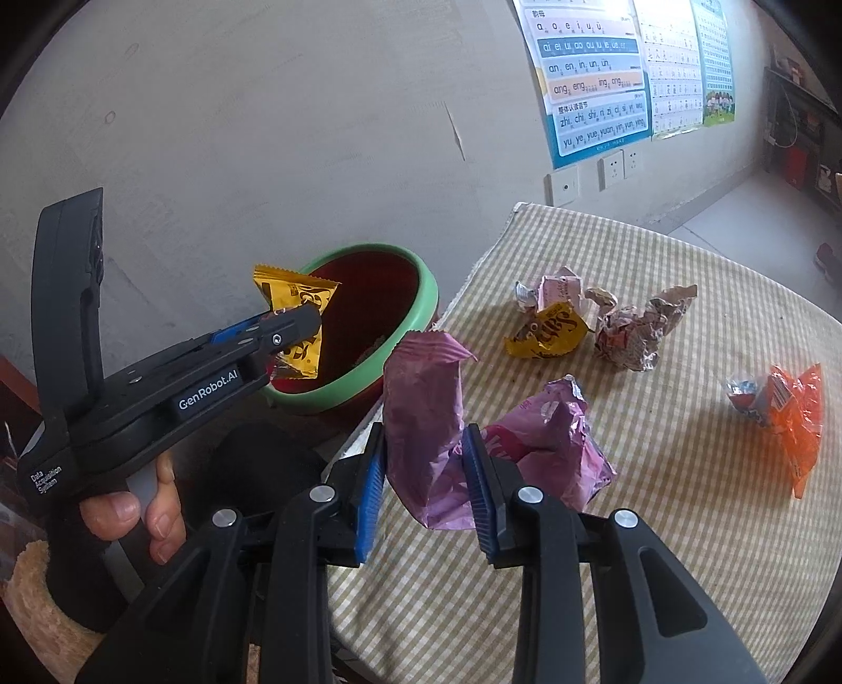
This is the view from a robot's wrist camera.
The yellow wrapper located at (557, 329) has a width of 3.9 cm.
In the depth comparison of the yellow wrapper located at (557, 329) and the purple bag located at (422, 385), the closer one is the purple bag.
